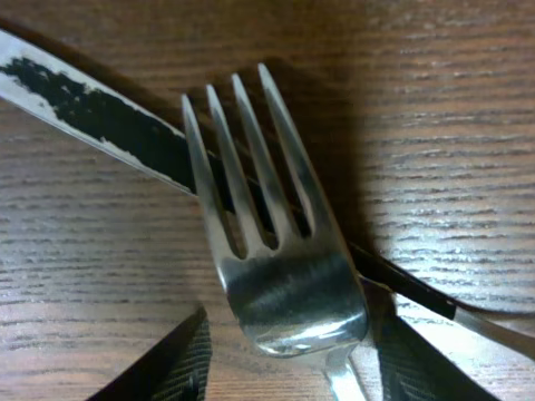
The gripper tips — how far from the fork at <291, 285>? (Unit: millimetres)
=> 25
